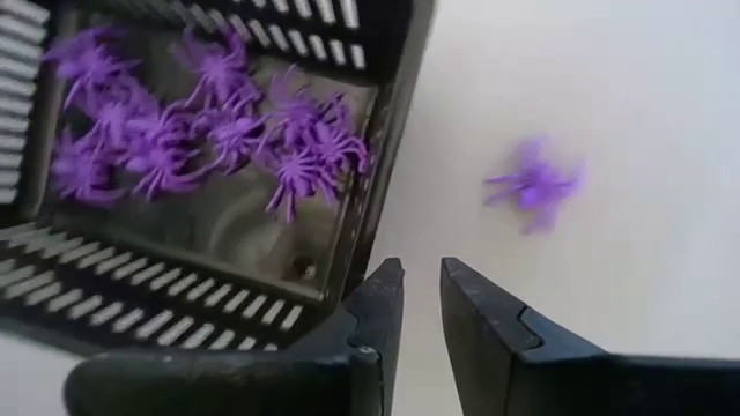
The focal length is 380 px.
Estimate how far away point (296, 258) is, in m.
0.156
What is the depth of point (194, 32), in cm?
15.3
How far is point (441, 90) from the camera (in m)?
0.143
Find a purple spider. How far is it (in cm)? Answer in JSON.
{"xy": [81, 169], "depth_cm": 15.8}
